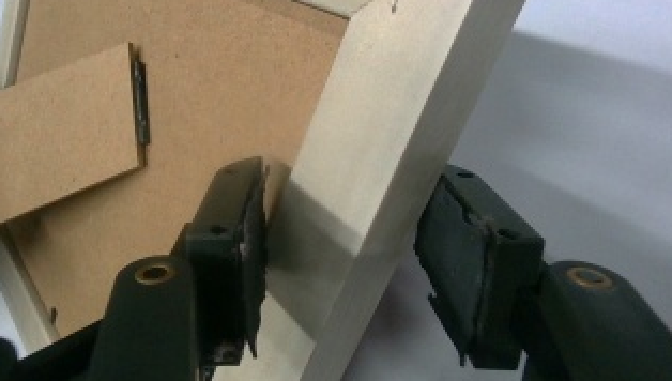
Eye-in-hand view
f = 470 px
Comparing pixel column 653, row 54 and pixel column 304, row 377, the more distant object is pixel column 653, row 54.
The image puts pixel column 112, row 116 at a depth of 6.4 inches.
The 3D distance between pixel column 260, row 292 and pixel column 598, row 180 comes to 4.4 inches.
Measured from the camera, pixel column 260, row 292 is 3.5 inches away.
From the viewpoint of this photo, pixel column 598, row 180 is 5.8 inches away.
